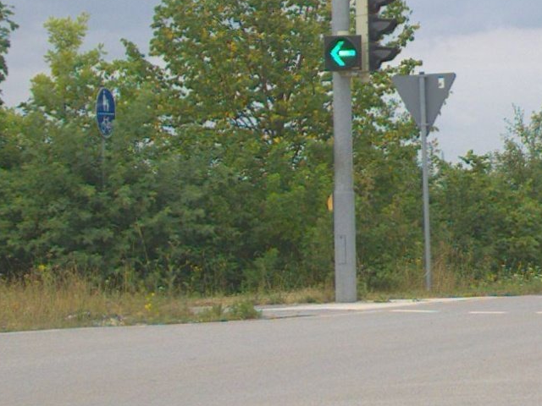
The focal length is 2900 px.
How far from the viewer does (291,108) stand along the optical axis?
36.5 meters

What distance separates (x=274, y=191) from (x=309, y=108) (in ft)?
7.69

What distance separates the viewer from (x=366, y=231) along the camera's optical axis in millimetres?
30466

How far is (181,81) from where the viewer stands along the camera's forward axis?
123ft

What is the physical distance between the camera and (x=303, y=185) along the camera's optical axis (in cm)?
3457

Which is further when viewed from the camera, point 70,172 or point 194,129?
point 194,129

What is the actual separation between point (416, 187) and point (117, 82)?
409 centimetres

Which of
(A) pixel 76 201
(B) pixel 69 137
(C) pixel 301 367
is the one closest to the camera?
(C) pixel 301 367

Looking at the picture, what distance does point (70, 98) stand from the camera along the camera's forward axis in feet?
116

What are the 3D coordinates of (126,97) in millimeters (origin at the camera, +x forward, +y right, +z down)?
(34268, -1694, -1231)

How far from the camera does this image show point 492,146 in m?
40.3

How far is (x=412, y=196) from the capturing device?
37178mm

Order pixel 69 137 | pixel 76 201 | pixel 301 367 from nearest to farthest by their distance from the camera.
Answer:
pixel 301 367
pixel 76 201
pixel 69 137

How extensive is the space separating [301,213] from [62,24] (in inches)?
145

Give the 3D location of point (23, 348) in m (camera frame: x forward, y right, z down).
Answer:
(22.07, -1.86, 1.09)

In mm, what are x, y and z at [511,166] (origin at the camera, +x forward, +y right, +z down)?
(40313, 3355, -513)

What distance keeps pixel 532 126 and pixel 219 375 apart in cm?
2767

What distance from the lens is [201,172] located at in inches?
1361

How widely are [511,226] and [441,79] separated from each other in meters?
5.28

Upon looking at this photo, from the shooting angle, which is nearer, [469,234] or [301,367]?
[301,367]

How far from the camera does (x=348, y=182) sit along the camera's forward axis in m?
34.7

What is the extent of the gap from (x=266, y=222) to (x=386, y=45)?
5144 mm
